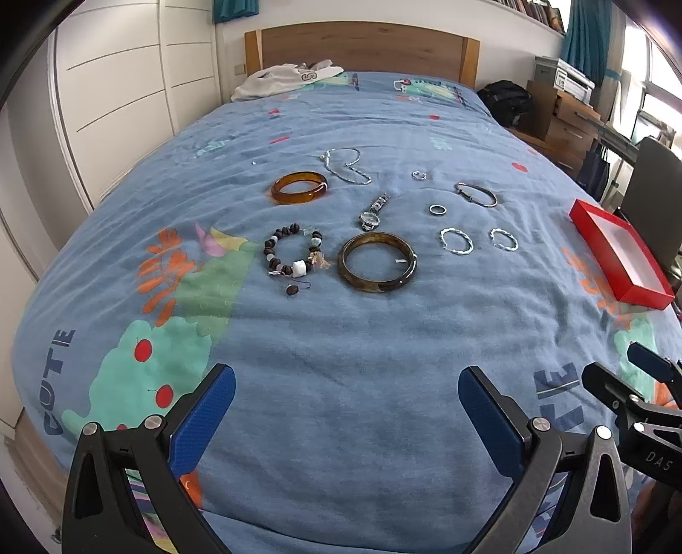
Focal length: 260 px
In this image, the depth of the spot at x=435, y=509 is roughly 12cm.
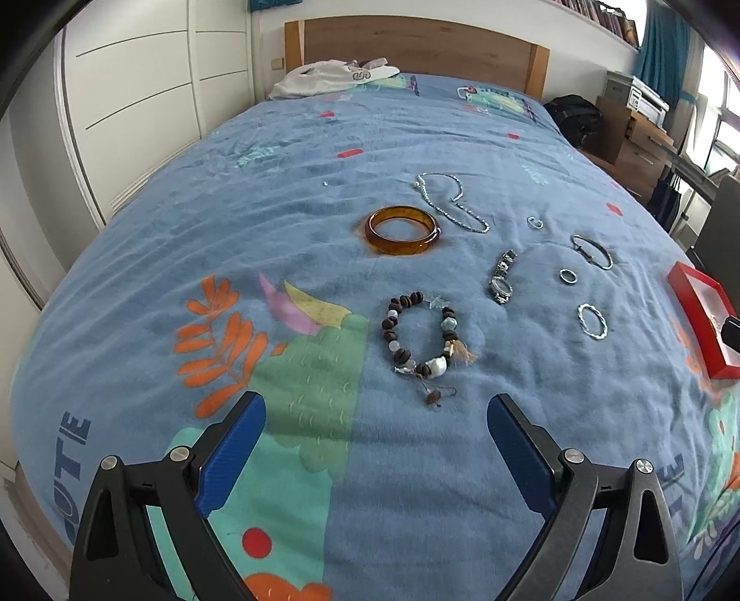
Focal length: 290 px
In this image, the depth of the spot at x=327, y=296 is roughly 23cm.
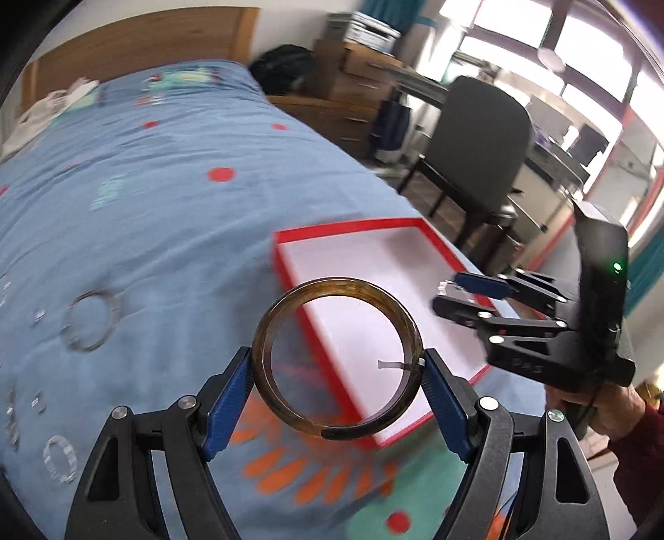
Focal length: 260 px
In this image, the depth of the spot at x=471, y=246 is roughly 135cm.
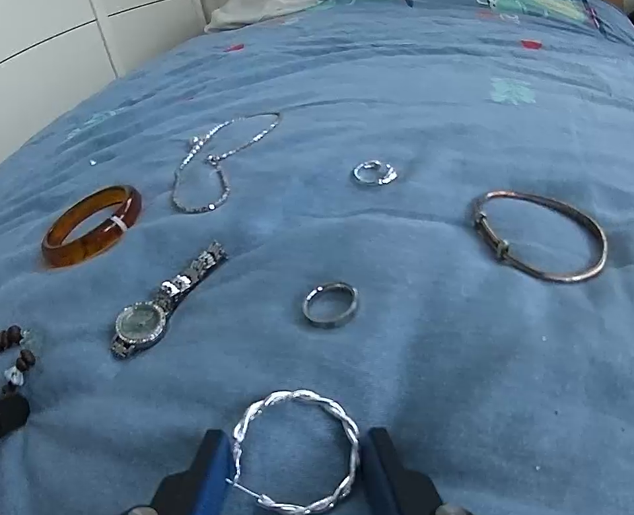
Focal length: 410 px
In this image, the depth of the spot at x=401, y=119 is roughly 28cm.
